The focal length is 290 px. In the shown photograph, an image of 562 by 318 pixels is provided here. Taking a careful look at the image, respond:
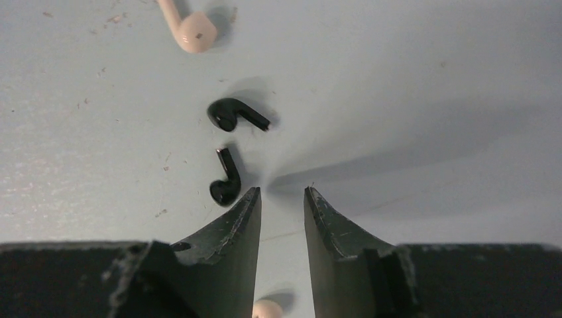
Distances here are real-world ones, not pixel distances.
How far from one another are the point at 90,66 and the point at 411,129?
0.543ft

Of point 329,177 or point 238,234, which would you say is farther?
point 329,177

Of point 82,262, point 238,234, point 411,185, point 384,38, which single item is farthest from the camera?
point 411,185

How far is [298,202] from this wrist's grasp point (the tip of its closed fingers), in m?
0.02

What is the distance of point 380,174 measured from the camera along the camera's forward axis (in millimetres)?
159

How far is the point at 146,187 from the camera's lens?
154 mm

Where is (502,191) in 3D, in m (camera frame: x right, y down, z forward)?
(0.129, 0.019, 0.167)

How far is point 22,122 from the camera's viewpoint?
5.55 inches

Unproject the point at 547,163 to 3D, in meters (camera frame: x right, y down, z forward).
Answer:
(0.153, 0.002, 0.164)

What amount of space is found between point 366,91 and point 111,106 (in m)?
0.13

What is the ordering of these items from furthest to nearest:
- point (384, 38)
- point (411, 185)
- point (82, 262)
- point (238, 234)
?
point (411, 185), point (384, 38), point (238, 234), point (82, 262)

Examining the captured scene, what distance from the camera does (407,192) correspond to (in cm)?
16.3

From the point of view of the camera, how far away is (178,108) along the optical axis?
0.470ft

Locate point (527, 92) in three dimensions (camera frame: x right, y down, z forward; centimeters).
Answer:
(13.1, -3.6, 15.1)

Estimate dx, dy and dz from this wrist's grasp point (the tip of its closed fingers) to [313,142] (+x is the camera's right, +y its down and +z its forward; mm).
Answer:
(17, -26, 2)

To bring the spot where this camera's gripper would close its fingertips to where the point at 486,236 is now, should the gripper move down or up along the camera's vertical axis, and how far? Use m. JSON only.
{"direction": "down", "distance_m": 0.030}

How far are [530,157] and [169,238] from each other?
0.696 feet

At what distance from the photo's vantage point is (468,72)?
0.15 metres

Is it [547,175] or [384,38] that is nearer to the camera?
[384,38]

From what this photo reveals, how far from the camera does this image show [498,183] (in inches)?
6.50

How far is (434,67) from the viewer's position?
0.14 metres

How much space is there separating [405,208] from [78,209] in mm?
185

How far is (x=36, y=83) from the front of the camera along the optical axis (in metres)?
0.14

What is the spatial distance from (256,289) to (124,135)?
11.7cm

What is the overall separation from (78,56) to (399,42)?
0.16 meters

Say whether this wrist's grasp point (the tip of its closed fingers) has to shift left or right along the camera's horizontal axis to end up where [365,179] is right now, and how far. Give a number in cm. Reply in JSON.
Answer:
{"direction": "right", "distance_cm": 4.6}
